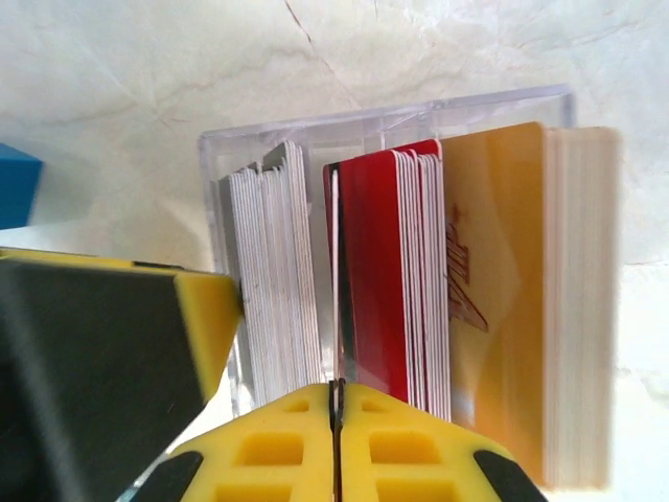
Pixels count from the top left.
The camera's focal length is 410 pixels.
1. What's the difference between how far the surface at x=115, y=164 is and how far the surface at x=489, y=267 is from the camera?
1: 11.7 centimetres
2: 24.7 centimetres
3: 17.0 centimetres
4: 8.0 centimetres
4
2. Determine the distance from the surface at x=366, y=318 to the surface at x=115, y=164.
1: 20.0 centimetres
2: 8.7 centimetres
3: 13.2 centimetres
3
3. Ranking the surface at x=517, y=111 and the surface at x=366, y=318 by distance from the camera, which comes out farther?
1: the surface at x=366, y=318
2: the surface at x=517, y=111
2
